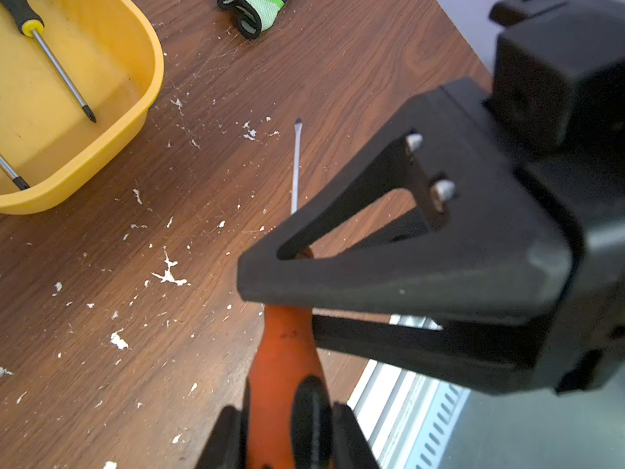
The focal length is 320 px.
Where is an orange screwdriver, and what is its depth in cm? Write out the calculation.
Position in the image: (288, 402)
Edges: (244, 398), (329, 397)
Apparent span = √((329 - 244)² + (398 - 397)²) = 85 px
Physical span ≈ 2.1 cm
Depth = focal length × physical span / apparent span = 320 × 2.1 / 85 = 7.9 cm
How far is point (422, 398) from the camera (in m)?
0.346
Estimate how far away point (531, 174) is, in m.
0.065
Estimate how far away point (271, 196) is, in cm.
31.4
